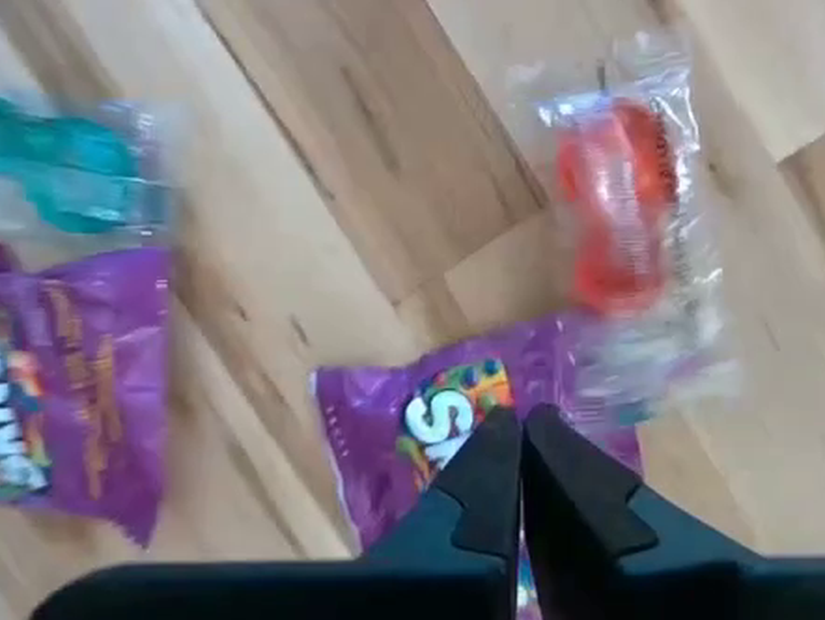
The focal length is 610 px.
<question>Seen in this image, does the gripper lie right or left of the teal sweet located at <58, 154>?</question>
<answer>right</answer>
<question>Vertically in the frame, which direction is the magenta-purple candy packet located at <30, 357> from the teal sweet located at <58, 154>: down or up?</question>
<answer>down</answer>
<question>If the magenta-purple candy packet located at <30, 357> moves to the left, does it get farther from the gripper?</question>
<answer>yes</answer>
<question>Will the fingertips go beyond the teal sweet located at <58, 154> if the gripper is pushed forward 100 mm?</question>
<answer>yes</answer>
